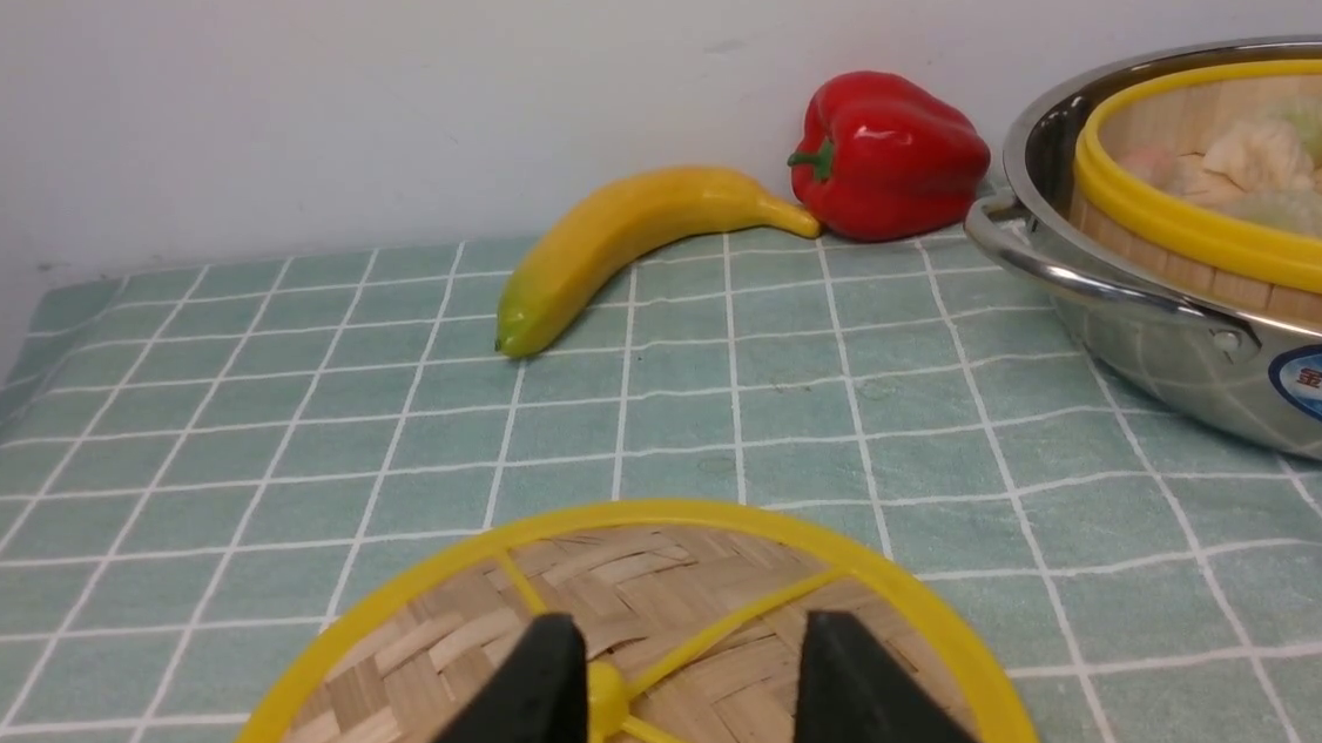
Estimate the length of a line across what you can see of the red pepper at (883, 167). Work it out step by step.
True size ≈ 7.6 cm
Edge pixels: (849, 237), (923, 89)
Size in the image = √((923 - 849)² + (237 - 89)²) = 165 px
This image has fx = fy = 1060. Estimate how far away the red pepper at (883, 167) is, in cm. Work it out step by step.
Depth = focal length · true size / size in the image = 1060 · 7.6 / 165 = 48.8 cm
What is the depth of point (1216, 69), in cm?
47.4
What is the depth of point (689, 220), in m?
0.54
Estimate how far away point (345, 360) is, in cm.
49.3
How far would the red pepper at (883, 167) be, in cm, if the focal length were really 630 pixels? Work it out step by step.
Depth = focal length · true size / size in the image = 630 · 7.6 / 165 = 29.0 cm
